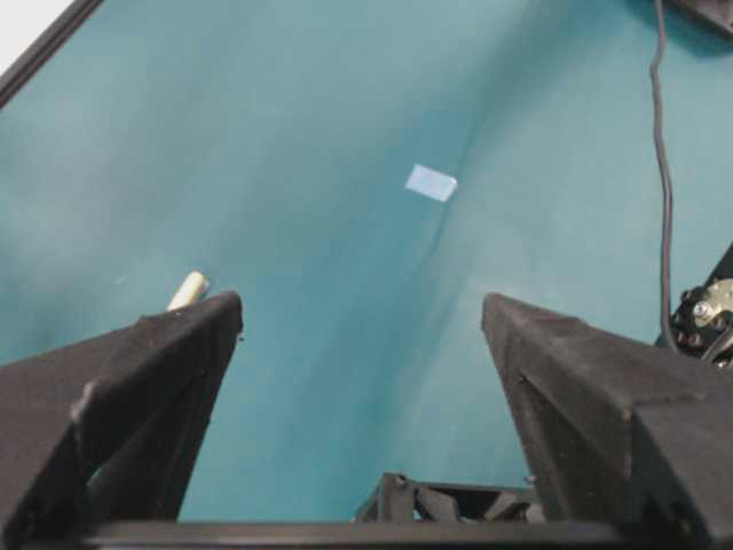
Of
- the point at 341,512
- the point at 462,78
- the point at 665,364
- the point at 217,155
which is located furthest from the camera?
the point at 462,78

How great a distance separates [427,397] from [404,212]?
0.355ft

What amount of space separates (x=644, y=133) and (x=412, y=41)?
0.551ft

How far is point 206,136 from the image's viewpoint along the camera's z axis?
41.2cm

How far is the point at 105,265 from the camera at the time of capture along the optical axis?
1.206ft

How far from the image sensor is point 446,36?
0.491 m

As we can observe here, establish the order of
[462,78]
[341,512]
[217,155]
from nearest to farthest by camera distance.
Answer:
[341,512] < [217,155] < [462,78]

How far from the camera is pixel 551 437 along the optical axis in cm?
12.5

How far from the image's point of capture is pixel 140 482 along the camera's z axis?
11.4 cm

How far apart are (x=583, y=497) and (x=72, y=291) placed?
30.0 centimetres

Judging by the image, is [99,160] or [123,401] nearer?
[123,401]

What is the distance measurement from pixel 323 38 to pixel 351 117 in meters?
0.059

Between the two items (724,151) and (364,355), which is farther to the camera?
(724,151)

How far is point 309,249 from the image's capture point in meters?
0.401

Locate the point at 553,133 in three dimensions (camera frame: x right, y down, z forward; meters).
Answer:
(0.124, -0.098, 0.481)

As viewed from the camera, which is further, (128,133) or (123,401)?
(128,133)

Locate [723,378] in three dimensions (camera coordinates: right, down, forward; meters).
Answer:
(0.046, 0.012, 0.094)

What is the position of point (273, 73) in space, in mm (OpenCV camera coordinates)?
(-52, -125, 442)

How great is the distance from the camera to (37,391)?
0.087 metres

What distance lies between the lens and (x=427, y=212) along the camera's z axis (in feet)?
1.415

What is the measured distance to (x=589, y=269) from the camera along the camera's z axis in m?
0.446

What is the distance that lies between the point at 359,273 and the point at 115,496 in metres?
0.301

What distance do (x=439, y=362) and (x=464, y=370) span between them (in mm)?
15
